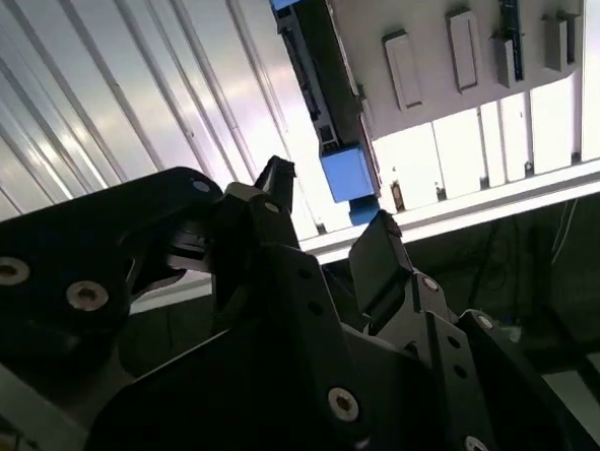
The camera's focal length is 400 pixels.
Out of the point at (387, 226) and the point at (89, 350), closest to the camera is the point at (89, 350).
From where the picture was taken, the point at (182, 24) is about 309 millimeters away.
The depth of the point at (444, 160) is 360 millimeters.
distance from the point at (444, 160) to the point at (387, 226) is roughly 240 millimeters
